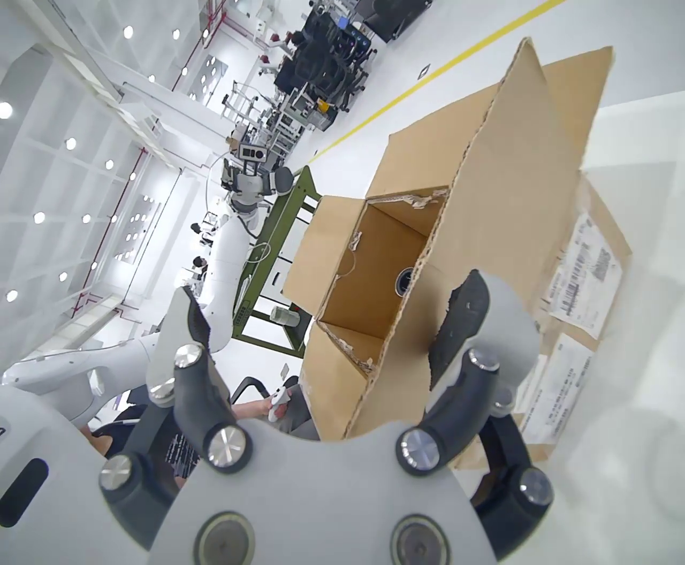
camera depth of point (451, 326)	9 cm
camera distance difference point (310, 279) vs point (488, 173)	36 cm
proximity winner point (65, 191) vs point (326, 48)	point (326, 48)
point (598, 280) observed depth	20 cm
